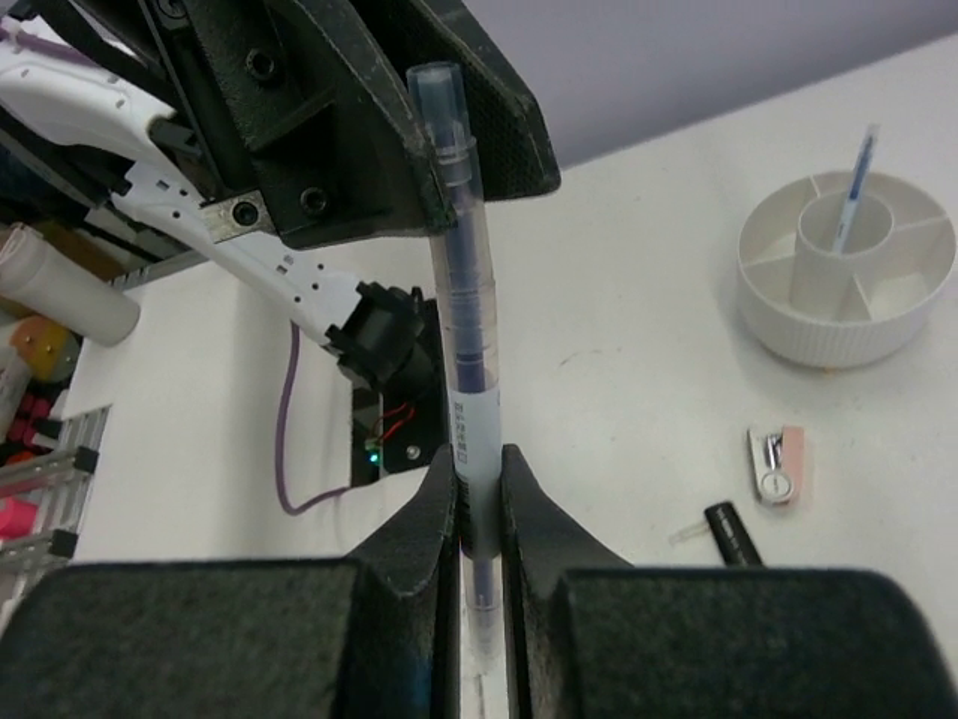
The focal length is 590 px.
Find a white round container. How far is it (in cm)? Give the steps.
Position in the image: (48, 283)
Opposite edges: (49, 316), (75, 264)
Apparent size = sqrt((75 - 49)^2 + (316 - 264)^2) = 58 px
Actual size ≈ 7.9 cm
Depth = focal length * actual size / apparent size = 590 * 7.9 / 58 = 80.4 cm
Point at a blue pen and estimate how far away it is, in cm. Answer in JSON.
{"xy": [862, 164], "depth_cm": 41.3}
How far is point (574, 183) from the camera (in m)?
0.70
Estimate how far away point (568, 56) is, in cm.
63.9
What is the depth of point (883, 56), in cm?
66.5
